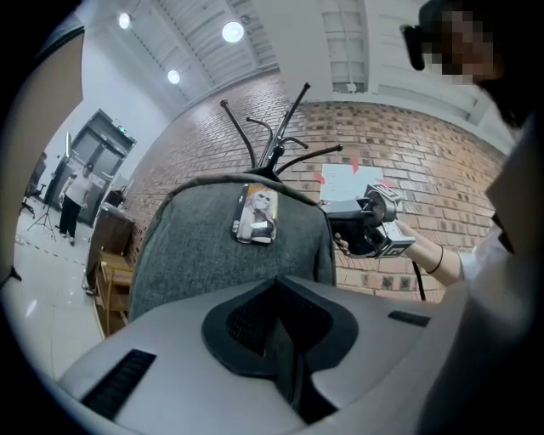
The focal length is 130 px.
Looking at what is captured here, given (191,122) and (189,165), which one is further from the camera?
(191,122)

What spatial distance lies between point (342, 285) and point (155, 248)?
0.528 m

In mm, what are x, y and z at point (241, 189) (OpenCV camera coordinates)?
(-39, -33, 158)

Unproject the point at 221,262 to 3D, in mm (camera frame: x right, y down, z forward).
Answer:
(-47, 44, 109)

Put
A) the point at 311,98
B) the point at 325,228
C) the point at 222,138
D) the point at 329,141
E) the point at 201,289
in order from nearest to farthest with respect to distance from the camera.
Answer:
1. the point at 201,289
2. the point at 325,228
3. the point at 329,141
4. the point at 311,98
5. the point at 222,138

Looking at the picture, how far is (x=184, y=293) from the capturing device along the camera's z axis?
89 mm

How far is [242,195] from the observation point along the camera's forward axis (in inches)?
5.83

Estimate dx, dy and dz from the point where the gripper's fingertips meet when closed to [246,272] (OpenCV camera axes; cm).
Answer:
(-3.2, -0.1, 0.0)

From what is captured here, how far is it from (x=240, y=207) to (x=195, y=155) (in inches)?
55.49

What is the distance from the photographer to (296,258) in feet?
0.435

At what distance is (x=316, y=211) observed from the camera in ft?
0.611

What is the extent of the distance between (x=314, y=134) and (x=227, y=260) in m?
0.896

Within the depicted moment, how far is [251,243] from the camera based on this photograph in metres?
0.126

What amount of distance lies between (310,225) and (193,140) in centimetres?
192.7

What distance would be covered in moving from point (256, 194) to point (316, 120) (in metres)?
0.987

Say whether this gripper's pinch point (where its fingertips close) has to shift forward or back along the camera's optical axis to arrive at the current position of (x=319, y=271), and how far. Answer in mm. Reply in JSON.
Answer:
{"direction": "forward", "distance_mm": 41}

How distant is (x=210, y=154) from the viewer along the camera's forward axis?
1.051 meters

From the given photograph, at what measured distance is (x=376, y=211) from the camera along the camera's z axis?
0.187m

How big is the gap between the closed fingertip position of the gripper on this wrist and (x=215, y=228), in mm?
79

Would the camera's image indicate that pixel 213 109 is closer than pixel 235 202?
No

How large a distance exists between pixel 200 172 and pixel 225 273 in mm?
1127

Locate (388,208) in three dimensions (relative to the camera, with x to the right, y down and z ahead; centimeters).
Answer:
(19.2, -1.2, 17.1)

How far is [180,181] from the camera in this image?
1.054 meters

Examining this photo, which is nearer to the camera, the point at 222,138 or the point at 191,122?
the point at 222,138

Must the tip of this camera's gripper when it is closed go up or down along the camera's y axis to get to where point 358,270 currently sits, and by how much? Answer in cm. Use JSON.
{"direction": "down", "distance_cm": 15.1}

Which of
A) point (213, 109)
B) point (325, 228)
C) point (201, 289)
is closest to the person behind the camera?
point (201, 289)

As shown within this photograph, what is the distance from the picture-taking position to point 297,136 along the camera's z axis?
30.37 inches
